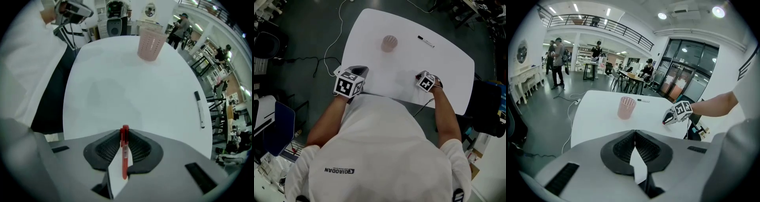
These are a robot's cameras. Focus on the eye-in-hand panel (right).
Q1. Can you estimate how wide the pen holder at column 626, row 107 actually is? In centimetres, please.
A1. 7.6cm.

Q2. Please report the distance between the lens and the pen holder at column 626, row 107. In centimetres, please.
A2. 29.3cm.

Q3. The marker at column 643, row 101 to the pen holder at column 626, row 107, how far? In centimetres, please.
A3. 35.6cm.

Q4. Please tell me the depth of the marker at column 643, row 101 as seen from the camera. In centimetres, please.
A4. 62.0cm.

Q5. Estimate the physical length of the pen holder at column 626, row 107 from the picture. In centimetres, please.
A5. 12.9cm.

